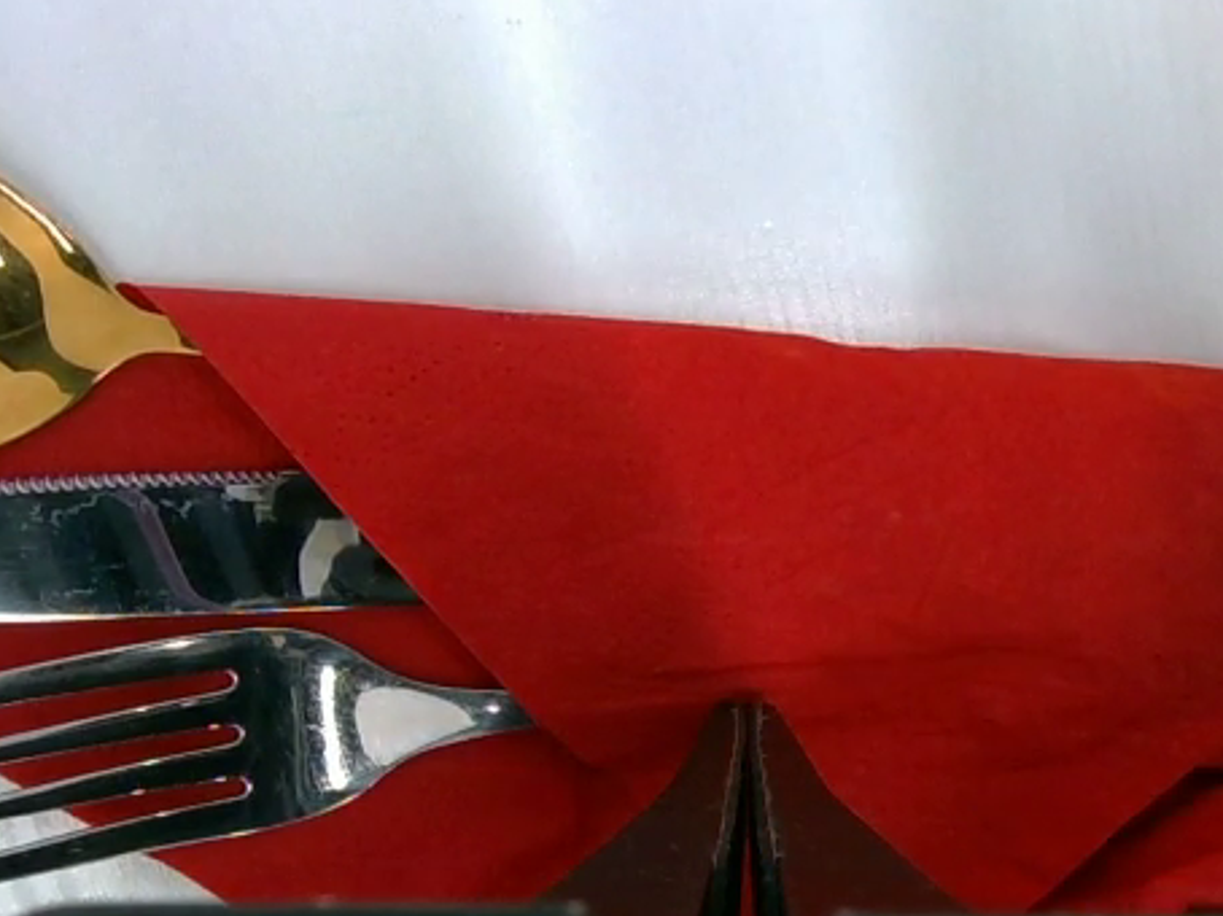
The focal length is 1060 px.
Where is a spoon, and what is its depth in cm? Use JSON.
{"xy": [17, 324], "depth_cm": 12.1}
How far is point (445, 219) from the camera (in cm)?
13.8
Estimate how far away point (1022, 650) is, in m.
0.156
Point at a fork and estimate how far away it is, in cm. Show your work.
Pixel: (297, 709)
Endpoints: (181, 637), (220, 836)
Apparent size = √((220 - 181)² + (836 - 637)²) = 203 px
Actual size ≈ 2.6 cm
Distance = focal length · actual size / apparent size = 1060 · 2.6 / 203 = 13.6 cm
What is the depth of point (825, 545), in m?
0.147
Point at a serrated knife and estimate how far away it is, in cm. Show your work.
Pixel: (82, 545)
Endpoints: (153, 474), (158, 611)
Apparent size = √((158 - 153)² + (611 - 474)²) = 137 px
Actual size ≈ 1.6 cm
Distance = focal length · actual size / apparent size = 1060 · 1.6 / 137 = 12.4 cm
